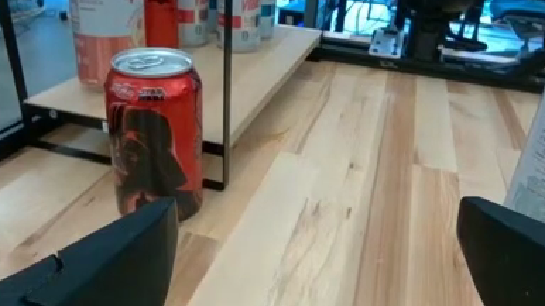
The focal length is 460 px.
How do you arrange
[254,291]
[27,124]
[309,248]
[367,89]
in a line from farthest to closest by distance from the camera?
[367,89], [27,124], [309,248], [254,291]

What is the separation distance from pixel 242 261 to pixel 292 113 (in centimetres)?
25.6

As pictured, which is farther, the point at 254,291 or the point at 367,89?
the point at 367,89

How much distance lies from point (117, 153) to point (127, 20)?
0.512 feet

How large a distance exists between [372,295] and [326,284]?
30 mm

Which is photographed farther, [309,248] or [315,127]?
[315,127]

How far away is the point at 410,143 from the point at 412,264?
7.70 inches

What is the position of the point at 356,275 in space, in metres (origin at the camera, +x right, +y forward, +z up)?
(0.057, 0.310, -0.082)

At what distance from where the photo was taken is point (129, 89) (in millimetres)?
280

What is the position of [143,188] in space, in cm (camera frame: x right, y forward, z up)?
(-8.8, 31.5, -2.4)

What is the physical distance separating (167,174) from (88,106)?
145 mm

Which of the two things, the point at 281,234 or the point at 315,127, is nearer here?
the point at 281,234

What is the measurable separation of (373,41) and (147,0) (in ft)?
1.35

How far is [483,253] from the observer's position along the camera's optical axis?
9.6cm

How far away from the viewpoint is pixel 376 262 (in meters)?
0.32

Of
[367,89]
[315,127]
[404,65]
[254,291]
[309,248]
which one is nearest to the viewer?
[254,291]

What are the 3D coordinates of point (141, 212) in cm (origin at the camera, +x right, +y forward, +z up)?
(-2.7, 9.6, -1.2)

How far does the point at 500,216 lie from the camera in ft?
0.30

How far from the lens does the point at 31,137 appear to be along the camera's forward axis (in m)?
0.44

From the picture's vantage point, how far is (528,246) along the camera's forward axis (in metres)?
0.08

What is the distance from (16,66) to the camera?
40.0 centimetres

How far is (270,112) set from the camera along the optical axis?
53.6cm

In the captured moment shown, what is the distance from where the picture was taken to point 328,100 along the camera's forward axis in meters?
0.58
